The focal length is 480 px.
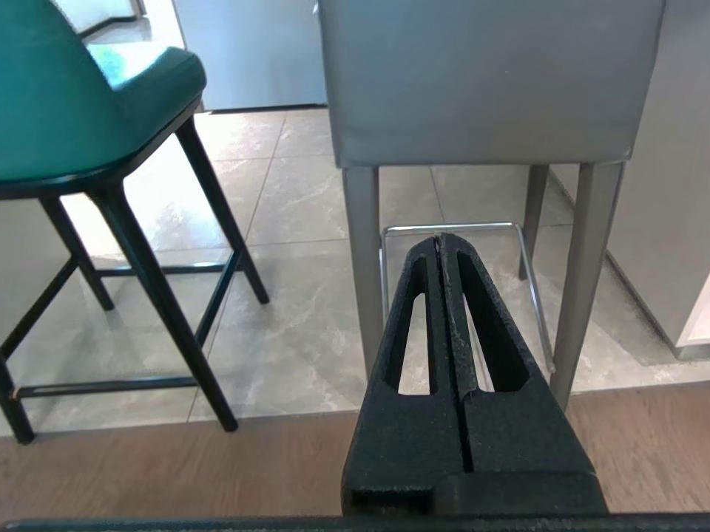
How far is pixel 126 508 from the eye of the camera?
2.917ft

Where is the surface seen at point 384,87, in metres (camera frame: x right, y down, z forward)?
(0.038, -0.218, 0.580)

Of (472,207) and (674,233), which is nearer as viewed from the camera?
(674,233)

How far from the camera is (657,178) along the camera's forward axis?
3.069ft

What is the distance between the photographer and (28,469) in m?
0.98

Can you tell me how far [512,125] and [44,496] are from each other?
3.409 ft

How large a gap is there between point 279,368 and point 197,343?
0.791 feet

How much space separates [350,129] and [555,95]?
0.26 meters

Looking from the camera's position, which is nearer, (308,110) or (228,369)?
(228,369)

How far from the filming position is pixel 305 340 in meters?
1.18

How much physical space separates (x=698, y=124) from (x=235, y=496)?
107.5 centimetres

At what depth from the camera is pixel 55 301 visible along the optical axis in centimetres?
138.1

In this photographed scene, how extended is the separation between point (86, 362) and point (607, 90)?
121.9 centimetres

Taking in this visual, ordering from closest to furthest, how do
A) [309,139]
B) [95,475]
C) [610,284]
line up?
[95,475]
[610,284]
[309,139]

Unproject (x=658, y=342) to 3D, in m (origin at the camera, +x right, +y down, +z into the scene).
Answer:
(0.713, 0.180, 1.047)

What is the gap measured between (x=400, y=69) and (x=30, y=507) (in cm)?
99.3

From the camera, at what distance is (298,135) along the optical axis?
7.153 ft

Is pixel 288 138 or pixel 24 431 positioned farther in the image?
pixel 288 138

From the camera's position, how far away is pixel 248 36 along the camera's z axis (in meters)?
2.26

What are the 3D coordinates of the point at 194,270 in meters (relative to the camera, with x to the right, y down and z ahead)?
(-0.400, 0.010, 1.240)

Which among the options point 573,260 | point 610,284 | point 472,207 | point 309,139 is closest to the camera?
point 573,260

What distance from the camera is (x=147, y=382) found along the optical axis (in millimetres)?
932

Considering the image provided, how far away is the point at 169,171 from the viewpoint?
1.98 m
